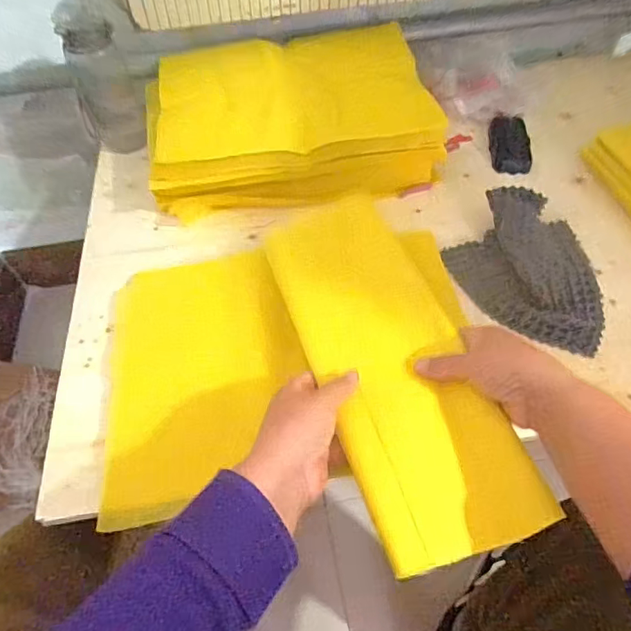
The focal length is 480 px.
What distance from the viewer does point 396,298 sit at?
1.523 ft

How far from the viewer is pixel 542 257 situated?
0.55 m

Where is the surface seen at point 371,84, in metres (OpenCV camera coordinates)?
(0.072, -0.297, 0.622)

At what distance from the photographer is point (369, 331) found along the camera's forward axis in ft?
1.47

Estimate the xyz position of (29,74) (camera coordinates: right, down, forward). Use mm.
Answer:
(-462, -389, 781)

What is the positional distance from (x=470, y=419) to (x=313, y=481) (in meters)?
0.14

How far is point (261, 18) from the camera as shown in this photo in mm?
713

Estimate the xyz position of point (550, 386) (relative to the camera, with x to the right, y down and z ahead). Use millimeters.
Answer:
(162, 49, 335)

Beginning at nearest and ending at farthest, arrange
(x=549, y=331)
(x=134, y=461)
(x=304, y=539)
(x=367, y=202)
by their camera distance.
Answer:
(x=134, y=461), (x=549, y=331), (x=367, y=202), (x=304, y=539)

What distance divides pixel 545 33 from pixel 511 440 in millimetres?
778

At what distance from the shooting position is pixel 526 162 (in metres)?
0.67

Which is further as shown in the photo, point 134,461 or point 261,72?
point 261,72

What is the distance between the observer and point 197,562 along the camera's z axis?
29.3cm

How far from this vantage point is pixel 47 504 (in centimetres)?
43.8

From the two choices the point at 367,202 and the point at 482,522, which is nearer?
the point at 482,522

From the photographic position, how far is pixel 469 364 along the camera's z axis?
38.8 cm

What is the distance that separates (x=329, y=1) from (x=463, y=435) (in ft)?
2.14

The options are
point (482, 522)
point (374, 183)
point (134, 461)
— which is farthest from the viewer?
point (374, 183)

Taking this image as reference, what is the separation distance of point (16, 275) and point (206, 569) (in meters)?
1.03

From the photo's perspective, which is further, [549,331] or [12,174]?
[12,174]

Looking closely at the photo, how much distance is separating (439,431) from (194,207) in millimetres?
427

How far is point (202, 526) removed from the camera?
30.4 cm

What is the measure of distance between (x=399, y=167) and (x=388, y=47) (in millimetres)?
193
